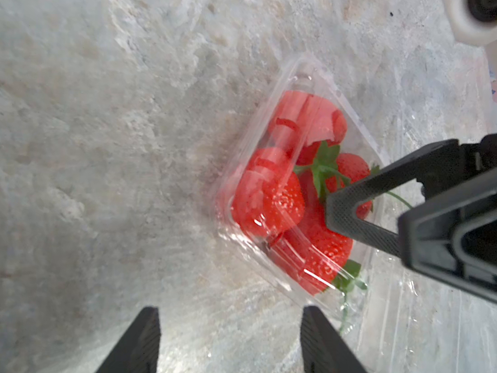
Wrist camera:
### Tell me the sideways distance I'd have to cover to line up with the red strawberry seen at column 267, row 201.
0.016 metres right.

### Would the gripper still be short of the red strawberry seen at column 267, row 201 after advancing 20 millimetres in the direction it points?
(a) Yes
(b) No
(a)

